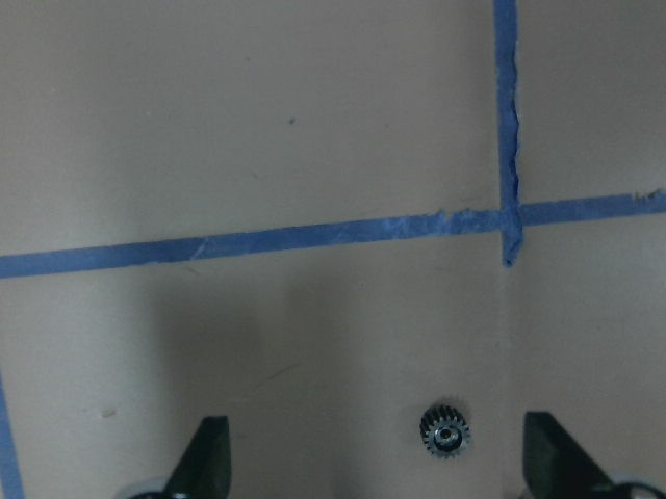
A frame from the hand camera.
1. Looking at the picture, what's the actual width of the gear?
1. 7.3 centimetres
2. 2.2 centimetres
3. 4.0 centimetres
2.
